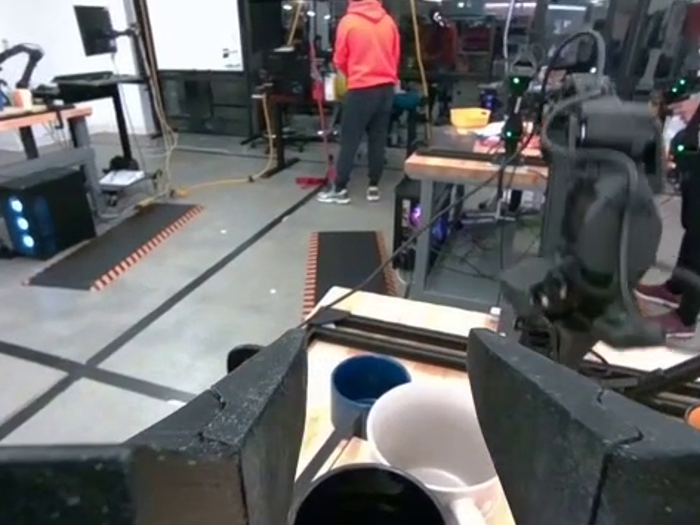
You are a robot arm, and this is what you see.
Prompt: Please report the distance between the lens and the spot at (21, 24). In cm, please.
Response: 465.5 centimetres

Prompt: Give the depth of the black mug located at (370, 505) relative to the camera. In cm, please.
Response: 28.7 centimetres

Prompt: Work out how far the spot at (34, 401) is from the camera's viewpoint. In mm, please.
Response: 2041 millimetres

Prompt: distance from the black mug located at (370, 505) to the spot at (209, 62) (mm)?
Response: 6144 millimetres

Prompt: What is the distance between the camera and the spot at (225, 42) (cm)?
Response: 553.8 centimetres

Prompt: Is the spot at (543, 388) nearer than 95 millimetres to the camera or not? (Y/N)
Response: Y

